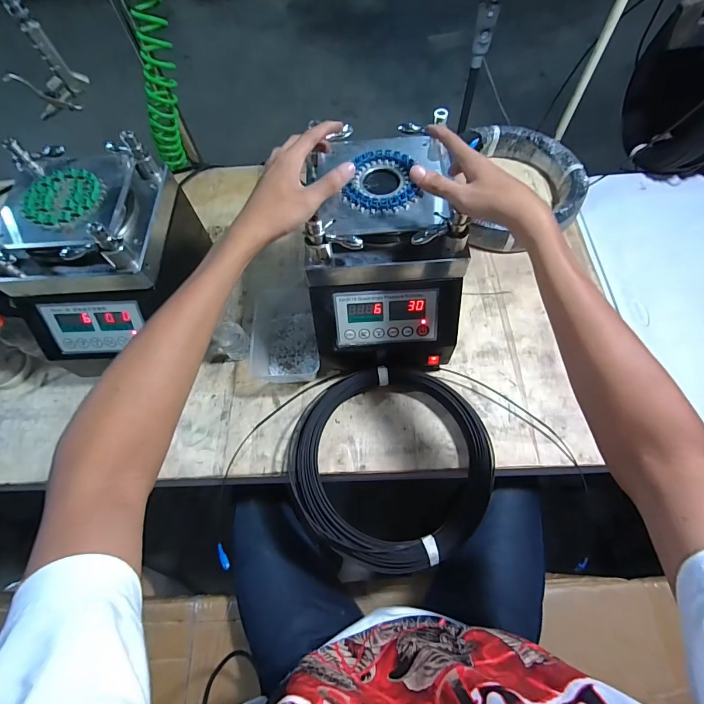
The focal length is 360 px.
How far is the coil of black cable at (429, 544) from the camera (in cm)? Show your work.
Opposite edges: (394, 368), (394, 576)
Physical span ≈ 32.6 cm
Apparent span = 576 - 368 = 208 px
Distance from the camera = focal length · physical span / apparent span = 360 · 32.6 / 208 = 56.4 cm
